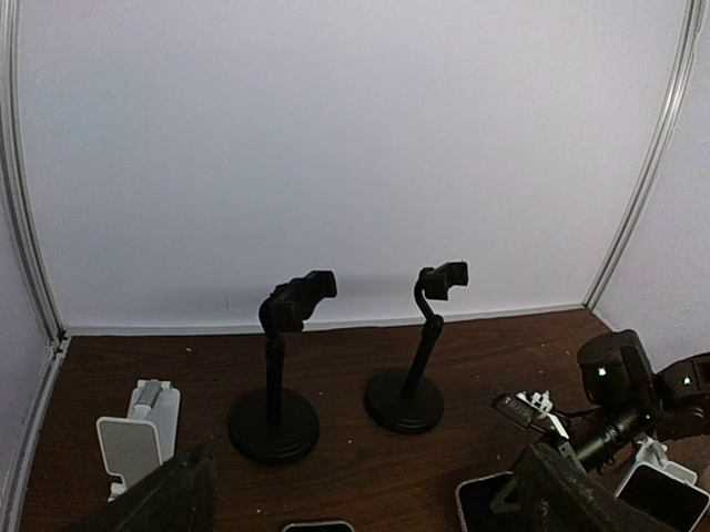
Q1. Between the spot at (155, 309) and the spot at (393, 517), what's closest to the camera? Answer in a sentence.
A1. Of the spot at (393, 517) and the spot at (155, 309), the one nearer the lens is the spot at (393, 517).

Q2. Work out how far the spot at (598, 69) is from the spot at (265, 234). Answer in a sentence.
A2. The distance separating the spot at (598, 69) and the spot at (265, 234) is roughly 26.5 inches.

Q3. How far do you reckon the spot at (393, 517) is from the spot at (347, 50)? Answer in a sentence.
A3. In the real scene, the spot at (393, 517) and the spot at (347, 50) are separated by 22.2 inches, point to point.

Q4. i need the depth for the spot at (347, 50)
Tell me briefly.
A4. The spot at (347, 50) sits 16.7 inches from the camera.

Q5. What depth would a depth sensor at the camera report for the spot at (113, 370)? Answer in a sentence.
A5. The range from the camera to the spot at (113, 370) is 17.0 inches.

